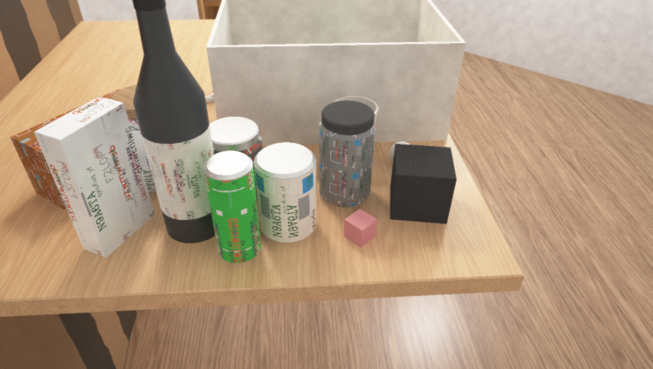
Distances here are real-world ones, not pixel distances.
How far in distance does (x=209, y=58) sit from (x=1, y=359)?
69.2 centimetres

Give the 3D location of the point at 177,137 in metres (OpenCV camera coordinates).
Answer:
(-0.160, -0.050, 0.509)

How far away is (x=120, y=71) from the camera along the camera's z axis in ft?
3.308

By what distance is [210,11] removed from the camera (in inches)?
88.46

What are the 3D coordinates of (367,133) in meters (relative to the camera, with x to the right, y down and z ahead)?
(0.052, -0.065, 0.598)

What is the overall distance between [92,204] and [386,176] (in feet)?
1.324

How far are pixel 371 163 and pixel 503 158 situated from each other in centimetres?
193.3

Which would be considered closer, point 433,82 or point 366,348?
point 433,82

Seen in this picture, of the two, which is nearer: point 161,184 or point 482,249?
point 161,184

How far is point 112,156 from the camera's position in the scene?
0.547 metres

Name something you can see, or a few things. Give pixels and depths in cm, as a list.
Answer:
- bottle (173, 127): 50.1 cm
- block (359, 227): 58.5 cm
- can (233, 205): 51.6 cm
- box (98, 173): 53.3 cm

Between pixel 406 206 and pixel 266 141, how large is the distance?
0.903ft

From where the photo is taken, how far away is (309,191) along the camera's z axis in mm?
568

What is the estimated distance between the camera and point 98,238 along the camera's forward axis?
1.840ft

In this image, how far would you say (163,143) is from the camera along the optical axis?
51.1 cm

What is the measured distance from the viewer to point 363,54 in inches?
27.59

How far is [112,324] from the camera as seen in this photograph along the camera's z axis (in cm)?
139.0

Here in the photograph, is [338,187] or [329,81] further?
[329,81]
